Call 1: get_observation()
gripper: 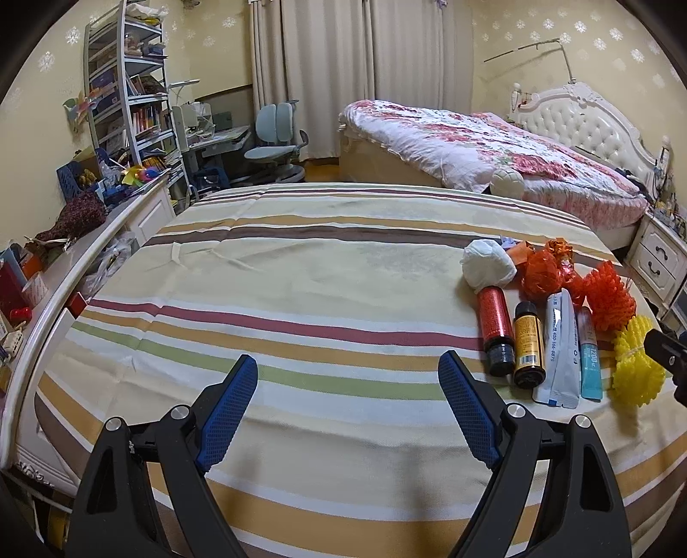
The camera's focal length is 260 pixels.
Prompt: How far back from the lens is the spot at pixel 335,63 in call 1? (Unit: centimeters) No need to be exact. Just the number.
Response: 189

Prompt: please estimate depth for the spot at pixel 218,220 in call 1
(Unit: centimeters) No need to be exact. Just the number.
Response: 35

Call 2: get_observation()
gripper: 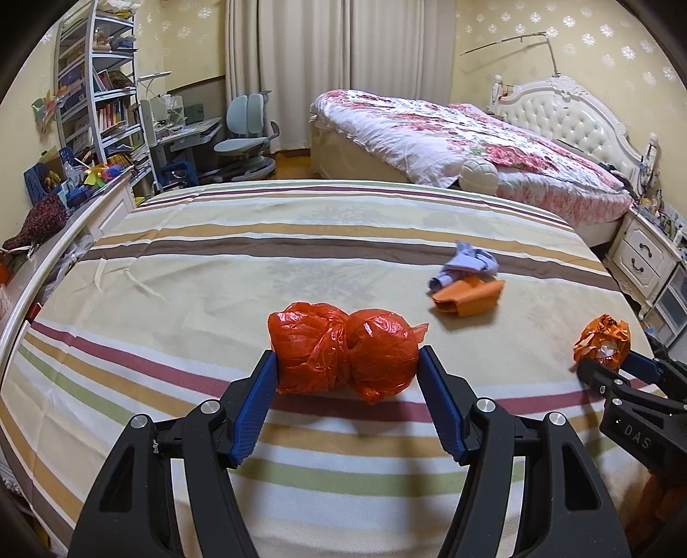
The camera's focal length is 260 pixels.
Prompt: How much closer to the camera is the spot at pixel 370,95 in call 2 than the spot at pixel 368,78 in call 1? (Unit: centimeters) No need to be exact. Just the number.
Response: 45

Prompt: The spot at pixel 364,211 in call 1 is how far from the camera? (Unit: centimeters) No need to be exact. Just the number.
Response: 34

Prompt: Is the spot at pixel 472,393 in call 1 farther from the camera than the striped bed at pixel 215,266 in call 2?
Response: no

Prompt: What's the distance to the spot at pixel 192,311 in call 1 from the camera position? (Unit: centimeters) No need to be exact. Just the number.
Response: 21

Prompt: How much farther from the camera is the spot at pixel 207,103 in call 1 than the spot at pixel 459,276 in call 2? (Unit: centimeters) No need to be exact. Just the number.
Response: 164

